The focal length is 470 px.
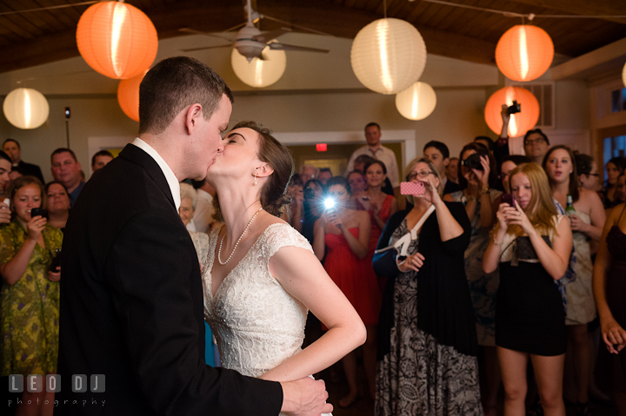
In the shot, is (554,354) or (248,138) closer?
(248,138)

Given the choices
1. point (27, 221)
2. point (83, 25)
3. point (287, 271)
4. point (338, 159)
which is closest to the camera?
point (287, 271)

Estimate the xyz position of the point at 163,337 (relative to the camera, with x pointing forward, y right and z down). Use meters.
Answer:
(0.73, -0.23, 0.20)

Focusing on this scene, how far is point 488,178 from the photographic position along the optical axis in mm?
2898

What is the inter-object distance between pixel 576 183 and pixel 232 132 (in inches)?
90.8

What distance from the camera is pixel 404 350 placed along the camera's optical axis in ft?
7.59

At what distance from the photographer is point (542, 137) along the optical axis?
3578mm

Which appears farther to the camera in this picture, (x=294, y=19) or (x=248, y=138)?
(x=294, y=19)

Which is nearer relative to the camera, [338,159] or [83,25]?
[83,25]

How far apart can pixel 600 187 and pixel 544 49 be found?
2.35 meters

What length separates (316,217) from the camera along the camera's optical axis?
3.20 m

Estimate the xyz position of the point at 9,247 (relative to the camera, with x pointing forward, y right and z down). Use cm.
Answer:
(246, -158, 21)

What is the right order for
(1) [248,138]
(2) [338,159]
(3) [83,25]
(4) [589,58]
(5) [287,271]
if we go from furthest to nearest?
(2) [338,159], (4) [589,58], (3) [83,25], (1) [248,138], (5) [287,271]

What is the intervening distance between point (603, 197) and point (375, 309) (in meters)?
2.24

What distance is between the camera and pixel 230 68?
5438mm

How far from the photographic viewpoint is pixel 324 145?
14.3 feet

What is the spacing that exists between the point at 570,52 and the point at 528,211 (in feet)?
13.0

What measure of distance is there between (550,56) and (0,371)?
4.27 m

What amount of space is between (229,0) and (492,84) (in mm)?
3202

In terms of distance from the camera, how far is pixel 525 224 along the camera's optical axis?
213cm

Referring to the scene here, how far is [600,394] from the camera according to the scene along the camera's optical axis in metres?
2.83

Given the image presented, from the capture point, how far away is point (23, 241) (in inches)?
98.0

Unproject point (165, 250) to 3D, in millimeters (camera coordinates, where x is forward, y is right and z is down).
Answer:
(757, -236, 68)
